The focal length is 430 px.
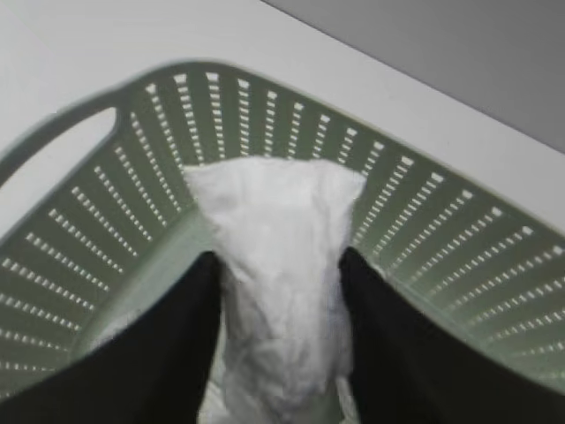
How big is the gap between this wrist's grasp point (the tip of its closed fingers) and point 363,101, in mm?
265

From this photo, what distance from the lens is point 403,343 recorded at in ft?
0.248

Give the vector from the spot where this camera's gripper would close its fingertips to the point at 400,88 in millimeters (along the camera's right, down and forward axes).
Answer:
(98, -115, 243)

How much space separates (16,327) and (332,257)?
169mm

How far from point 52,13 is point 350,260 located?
37.1cm

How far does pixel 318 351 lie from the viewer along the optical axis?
10.4 centimetres

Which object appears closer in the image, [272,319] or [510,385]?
[510,385]

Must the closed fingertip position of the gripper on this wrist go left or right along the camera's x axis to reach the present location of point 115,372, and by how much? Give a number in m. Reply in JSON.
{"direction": "left", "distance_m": 0.025}

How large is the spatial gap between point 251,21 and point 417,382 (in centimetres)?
37.6

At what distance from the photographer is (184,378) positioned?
81 mm

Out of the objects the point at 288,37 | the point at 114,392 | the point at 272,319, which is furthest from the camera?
the point at 288,37

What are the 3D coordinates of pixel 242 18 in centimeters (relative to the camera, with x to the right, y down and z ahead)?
(-3.8, -15.9, 39.0)

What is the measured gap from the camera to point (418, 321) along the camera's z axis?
83 mm

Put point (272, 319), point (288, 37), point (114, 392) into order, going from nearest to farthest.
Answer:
point (114, 392) → point (272, 319) → point (288, 37)

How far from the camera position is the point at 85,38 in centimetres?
35.7

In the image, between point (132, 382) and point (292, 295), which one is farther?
point (292, 295)

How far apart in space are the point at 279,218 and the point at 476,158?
0.273 m

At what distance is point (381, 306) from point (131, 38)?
34.6 cm

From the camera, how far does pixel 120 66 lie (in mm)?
348

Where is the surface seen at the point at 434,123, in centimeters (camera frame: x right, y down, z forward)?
(12.1, -5.8, 34.9)

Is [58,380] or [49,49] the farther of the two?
[49,49]

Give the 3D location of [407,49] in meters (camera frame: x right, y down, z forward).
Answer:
(0.099, -0.118, 0.352)

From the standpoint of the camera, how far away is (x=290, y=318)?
0.339 ft

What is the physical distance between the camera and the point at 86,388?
63 millimetres

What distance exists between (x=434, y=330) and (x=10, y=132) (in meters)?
0.330

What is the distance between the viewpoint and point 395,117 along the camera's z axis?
1.150 ft

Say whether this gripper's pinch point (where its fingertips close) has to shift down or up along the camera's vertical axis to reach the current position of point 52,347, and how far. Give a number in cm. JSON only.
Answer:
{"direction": "down", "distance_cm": 5.1}
